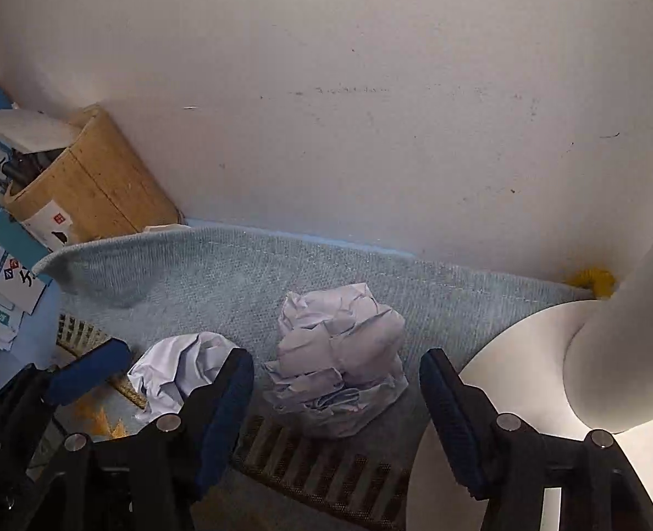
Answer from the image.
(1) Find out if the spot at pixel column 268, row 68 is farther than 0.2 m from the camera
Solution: nope
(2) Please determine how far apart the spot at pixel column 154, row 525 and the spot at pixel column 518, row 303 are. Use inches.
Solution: 6 in
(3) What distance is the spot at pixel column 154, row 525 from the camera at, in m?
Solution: 0.04 m
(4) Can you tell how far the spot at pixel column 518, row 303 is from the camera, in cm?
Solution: 14 cm
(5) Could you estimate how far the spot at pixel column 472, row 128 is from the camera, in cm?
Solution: 10 cm
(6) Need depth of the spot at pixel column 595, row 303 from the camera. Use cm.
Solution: 12 cm
